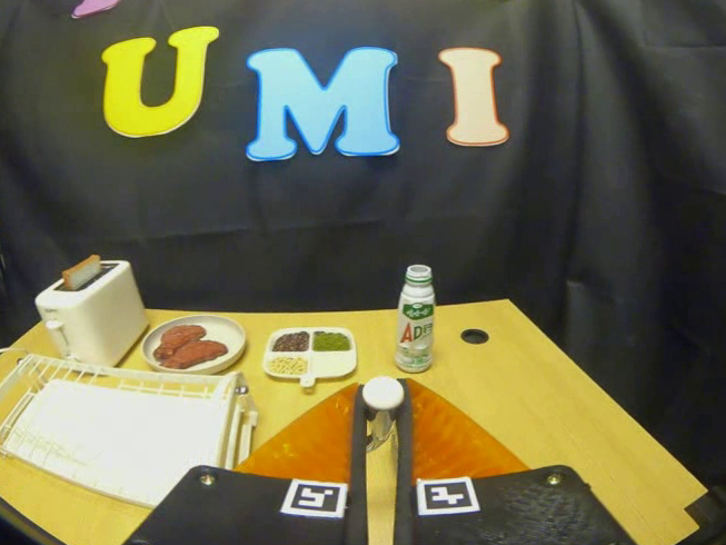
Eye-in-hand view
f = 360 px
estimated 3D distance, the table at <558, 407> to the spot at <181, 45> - 1143 millimeters
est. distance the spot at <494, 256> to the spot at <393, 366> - 508 millimeters
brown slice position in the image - <80, 270>
